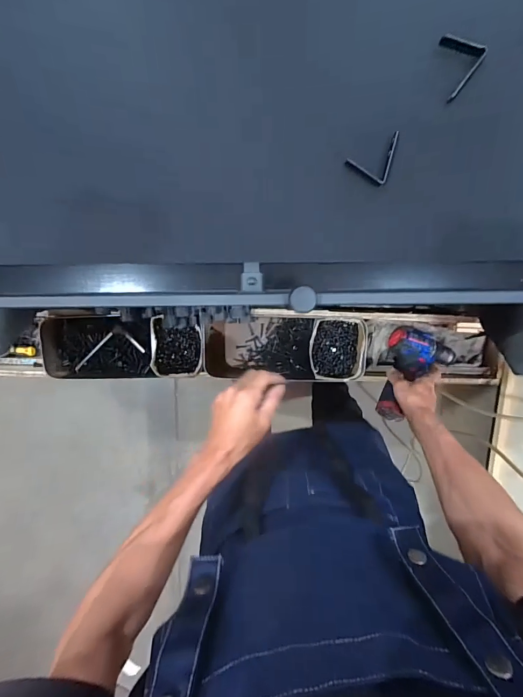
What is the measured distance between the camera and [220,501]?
60.1cm

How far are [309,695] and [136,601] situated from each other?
0.844 feet

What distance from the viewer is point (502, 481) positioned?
119.3 centimetres

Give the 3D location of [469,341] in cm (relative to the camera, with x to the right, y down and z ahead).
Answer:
(46.5, -1.6, 82.0)

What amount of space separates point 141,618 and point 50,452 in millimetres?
1516

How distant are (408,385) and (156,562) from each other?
0.478m

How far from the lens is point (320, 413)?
111.2 cm

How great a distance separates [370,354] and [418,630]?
23.06 inches

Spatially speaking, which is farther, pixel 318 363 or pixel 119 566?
pixel 318 363

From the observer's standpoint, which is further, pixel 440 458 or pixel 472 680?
pixel 440 458

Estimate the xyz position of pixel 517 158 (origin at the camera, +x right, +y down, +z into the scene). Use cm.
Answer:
(32.6, -24.2, 46.7)

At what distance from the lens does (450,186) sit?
525mm

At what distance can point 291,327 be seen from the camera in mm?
754

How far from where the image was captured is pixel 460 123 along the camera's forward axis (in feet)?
1.585

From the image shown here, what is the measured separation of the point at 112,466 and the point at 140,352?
1.043 m

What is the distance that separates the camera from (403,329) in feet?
2.491

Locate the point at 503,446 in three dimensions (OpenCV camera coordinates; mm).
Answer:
(805, 327, 1219)

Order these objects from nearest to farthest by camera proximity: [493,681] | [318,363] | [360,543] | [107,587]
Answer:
[493,681], [360,543], [107,587], [318,363]

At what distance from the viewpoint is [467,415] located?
4.471ft

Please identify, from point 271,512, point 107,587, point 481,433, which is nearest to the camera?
point 107,587

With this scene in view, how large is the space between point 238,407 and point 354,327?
34.3cm

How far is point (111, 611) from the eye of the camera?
14.85 inches

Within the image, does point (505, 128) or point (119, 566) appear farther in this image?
point (505, 128)
